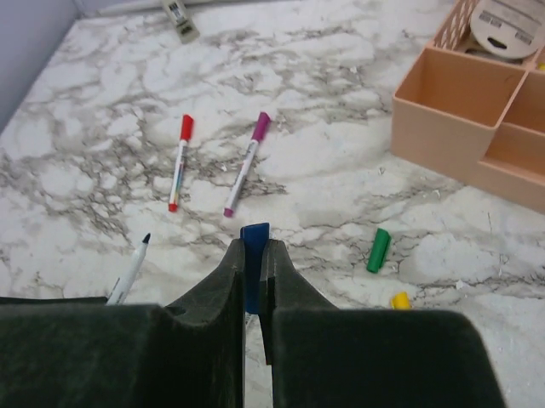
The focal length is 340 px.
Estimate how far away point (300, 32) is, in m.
0.477
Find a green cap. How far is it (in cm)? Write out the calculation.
Pixel: (381, 244)
Edges: (373, 272), (385, 230)
Size in pixels = √((385 - 373)² + (272 - 230)²) = 44 px
True size ≈ 4.1 cm
Distance = focal length × true size / size in pixels = 340 × 4.1 / 44 = 31.7 cm
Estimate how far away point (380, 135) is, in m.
0.371
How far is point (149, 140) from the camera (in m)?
0.470
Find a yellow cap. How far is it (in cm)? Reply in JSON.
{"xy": [398, 299], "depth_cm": 28.8}
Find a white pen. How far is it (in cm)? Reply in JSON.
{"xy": [264, 121], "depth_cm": 41.4}
